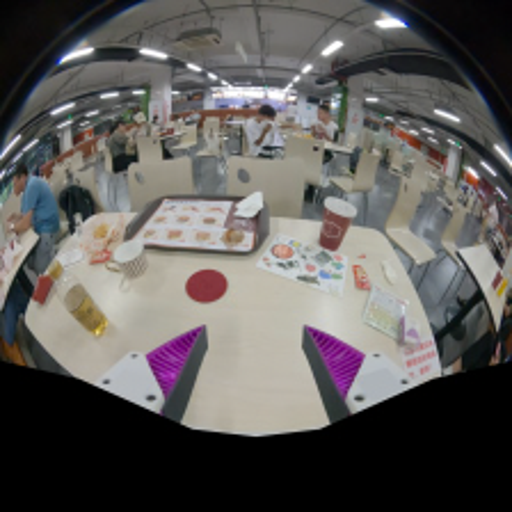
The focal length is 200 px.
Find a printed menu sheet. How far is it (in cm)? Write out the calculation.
Position in the image: (312, 266)
Endpoints: (269, 250), (344, 277)
Apparent size = √((344 - 269)² + (277 - 250)²) = 80 px
True size ≈ 20.3 cm
Distance from the camera = focal length × true size / apparent size = 200 × 20.3 / 80 = 50.8 cm
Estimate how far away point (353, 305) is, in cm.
39.4
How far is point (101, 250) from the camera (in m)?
0.460
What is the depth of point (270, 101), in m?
5.441
